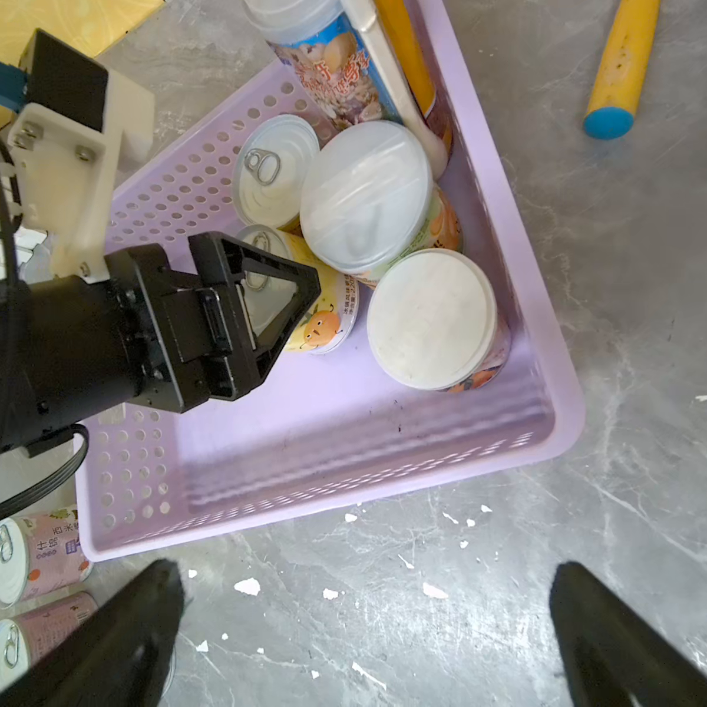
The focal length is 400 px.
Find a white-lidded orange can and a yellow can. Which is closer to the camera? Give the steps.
White-lidded orange can: pixel (366, 194), depth ≈ 21.0 cm
Yellow can: pixel (324, 326), depth ≈ 26.6 cm
Compare the depths: 21.0 < 26.6
Closer: white-lidded orange can
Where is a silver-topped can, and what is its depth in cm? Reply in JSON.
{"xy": [273, 169], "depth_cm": 27.7}
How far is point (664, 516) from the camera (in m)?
0.210
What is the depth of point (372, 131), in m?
0.211
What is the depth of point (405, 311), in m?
0.209
